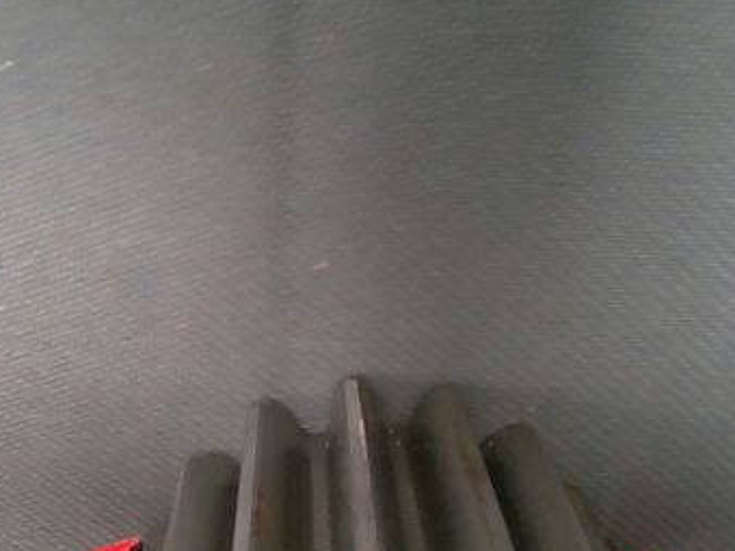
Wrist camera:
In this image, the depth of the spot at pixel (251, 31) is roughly 0.078 m.
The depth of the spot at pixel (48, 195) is 0.082 m.
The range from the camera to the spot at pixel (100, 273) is 0.085 m.
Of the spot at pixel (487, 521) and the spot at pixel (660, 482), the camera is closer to the spot at pixel (487, 521).
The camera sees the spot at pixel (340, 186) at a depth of 0.083 m.
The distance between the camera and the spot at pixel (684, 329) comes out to 0.090 m.
